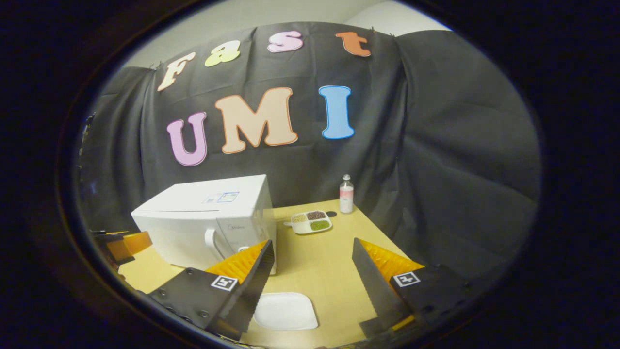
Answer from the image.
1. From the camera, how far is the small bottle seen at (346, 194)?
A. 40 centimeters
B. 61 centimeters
B. 61 centimeters
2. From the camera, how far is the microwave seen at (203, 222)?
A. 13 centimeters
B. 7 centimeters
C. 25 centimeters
C. 25 centimeters
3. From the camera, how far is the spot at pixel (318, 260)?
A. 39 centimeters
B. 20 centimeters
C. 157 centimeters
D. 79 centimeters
A. 39 centimeters
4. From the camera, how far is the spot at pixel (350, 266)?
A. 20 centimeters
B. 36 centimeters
B. 36 centimeters
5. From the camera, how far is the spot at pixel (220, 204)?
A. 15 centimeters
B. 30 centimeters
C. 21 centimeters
B. 30 centimeters
